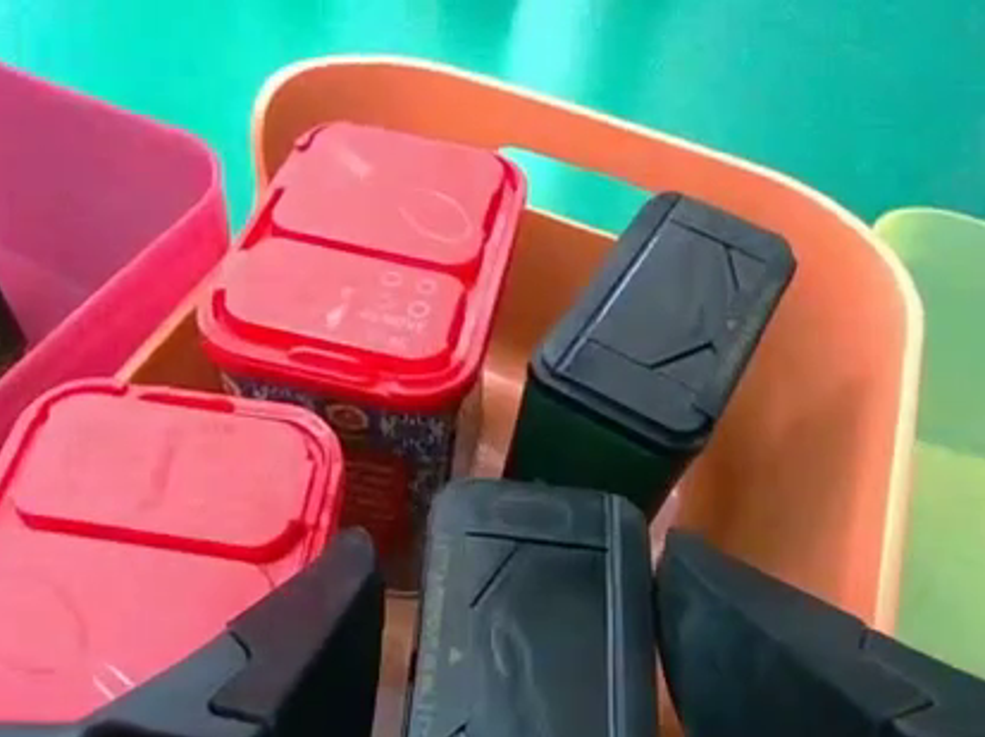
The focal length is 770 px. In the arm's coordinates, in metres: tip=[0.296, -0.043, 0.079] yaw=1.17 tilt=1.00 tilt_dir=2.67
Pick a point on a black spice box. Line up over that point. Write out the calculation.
Black spice box: at (521, 645)
Going straight down, the gripper lands at: (515, 571)
Offset right in the picture ≈ -0.002 m
Offset up in the picture ≈ -0.014 m
Picture right, in the arm's axes = (cos(yaw), sin(yaw)) = (cos(1.17), sin(1.17)) = (0.390, 0.921)
Picture up, in the arm's axes = (-sin(yaw), cos(yaw)) = (-0.921, 0.390)
Move = offset right × picture right + offset up × picture up = -0.002 × (0.390, 0.921) + (-0.014) × (-0.921, 0.390) = (0.012, -0.007) m
Goal = tip + move = (0.296, -0.043) + (0.012, -0.007) = (0.308, -0.050) m
Length of the move = √(0.012² + (-0.007)²) = 0.014 m
Already lined up (within 0.02 m)? 0.014 < 0.02, so yes
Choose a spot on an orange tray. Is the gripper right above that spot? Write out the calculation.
Orange tray: at (866, 313)
Going straight down, the gripper lands at: (515, 571)
Offset right in the picture ≈ 0.071 m
Offset up in the picture ≈ 0.056 m
Picture right, in the arm's axes = (cos(yaw), sin(yaw)) = (cos(1.17), sin(1.17)) = (0.390, 0.921)
Picture up, in the arm's axes = (-sin(yaw), cos(yaw)) = (-0.921, 0.390)
Move = offset right × picture right + offset up × picture up = 0.071 × (0.390, 0.921) + 0.056 × (-0.921, 0.390) = (-0.024, 0.087) m
Goal = tip + move = (0.296, -0.043) + (-0.024, 0.087) = (0.272, 0.044) m
Length of the move = √((-0.024)² + 0.087²) = 0.090 m
Lined up (within 0.02 m)? 0.090 ≥ 0.02, so no
